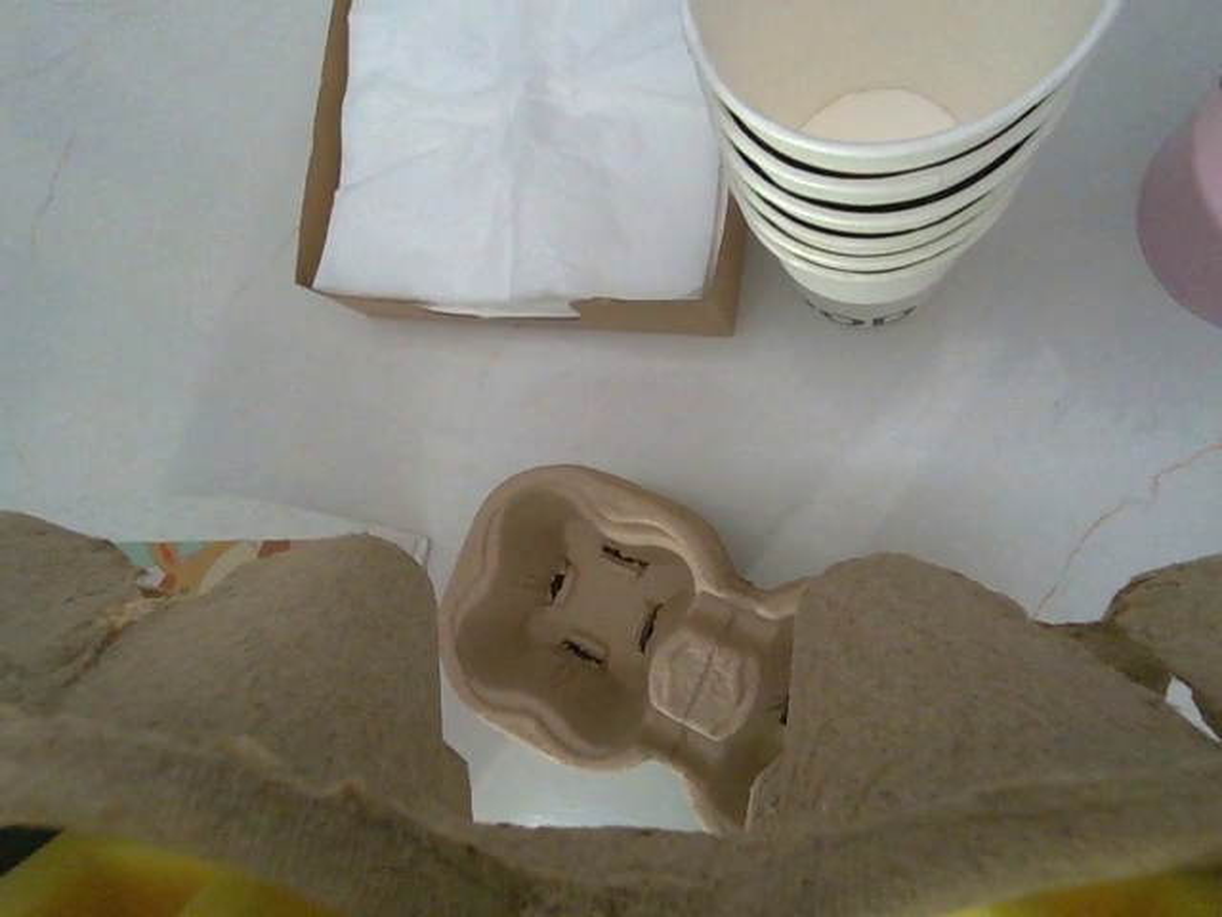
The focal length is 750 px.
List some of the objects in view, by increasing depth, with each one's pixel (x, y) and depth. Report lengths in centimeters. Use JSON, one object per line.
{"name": "white paper cup", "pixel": [1032, 128], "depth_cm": 15.5}
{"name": "white paper cup", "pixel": [879, 243], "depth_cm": 19.6}
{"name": "white paper cup", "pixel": [969, 232], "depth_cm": 20.5}
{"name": "pink round object", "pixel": [1180, 197], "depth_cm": 26.0}
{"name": "white paper cup", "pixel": [869, 298], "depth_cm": 26.3}
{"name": "brown cardboard box", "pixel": [715, 314], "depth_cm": 31.3}
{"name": "white paper napkin", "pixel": [506, 157], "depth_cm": 34.4}

